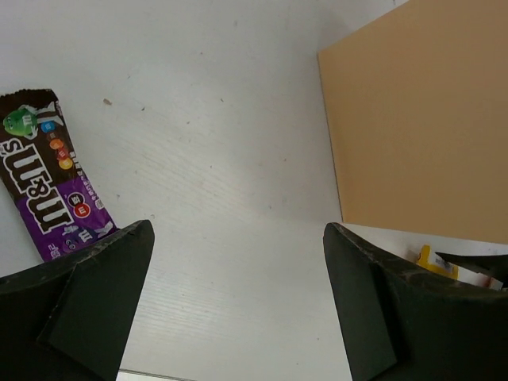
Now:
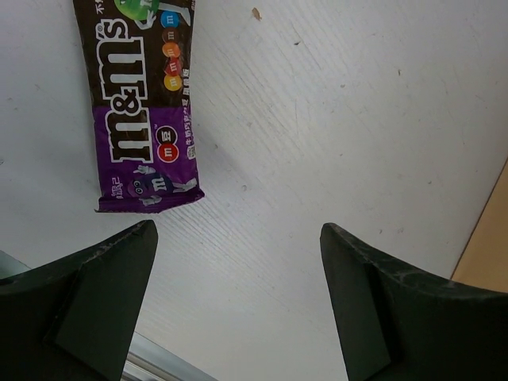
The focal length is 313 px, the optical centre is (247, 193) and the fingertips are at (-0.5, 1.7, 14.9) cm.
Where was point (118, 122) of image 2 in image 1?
[37, 204]
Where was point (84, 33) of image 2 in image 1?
out of view
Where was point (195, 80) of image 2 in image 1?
[82, 157]
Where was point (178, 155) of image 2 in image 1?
[91, 209]
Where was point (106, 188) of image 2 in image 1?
[46, 255]
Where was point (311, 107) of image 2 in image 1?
[173, 144]
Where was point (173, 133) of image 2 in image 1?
[80, 196]
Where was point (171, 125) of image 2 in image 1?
[77, 191]
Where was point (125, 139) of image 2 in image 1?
[46, 214]
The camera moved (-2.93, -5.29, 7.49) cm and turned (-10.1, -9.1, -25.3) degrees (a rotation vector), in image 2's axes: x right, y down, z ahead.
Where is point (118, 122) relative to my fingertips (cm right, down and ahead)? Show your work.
In image 1: (37, 204)
Lens distortion: small
With the camera's turn undone = (37, 204) rotated by (10.1, 9.1, 25.3) degrees = (122, 75)
Disparity in y = 75 - 122 = -47 px
Pixels from centre = 75 - 193 = -118 px
Depth = (focal length * move down - pixels from centre * move ahead) / disparity = (313 * (-5.29) - (-118) * 7.49) / (-47) = (-1655.77 - (-883.82)) / (-47) = -771.95 / (-47) = 16.4 cm
Right of the camera = (x - centre x) * depth / focal length = (118 - 247) * 16.4 / 313 = -6.8 cm
Down from the camera = (y - centre y) * depth / focal length = (122 - 193) * 16.4 / 313 = -3.7 cm
From the fingertips = (right, down, depth) - fingertips = (-6.8, -3.7, 16.4) - (-0.5, 1.7, 14.9) = (-6.3, -5.4, 1.5) cm
Between the fingers? no
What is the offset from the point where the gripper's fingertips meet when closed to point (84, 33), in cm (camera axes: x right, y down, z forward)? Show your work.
In image 1: out of view, so can't triangulate
Depth by eye ≈ 15.2 cm
Right of the camera ≈ -8.1 cm
Down from the camera ≈ -7.9 cm
From the fingertips = (right, down, depth) - fingertips = (-8.1, -7.9, 15.2) - (-0.5, 1.7, 14.9) = (-7.6, -9.6, 0.3) cm
Between the fingers? no
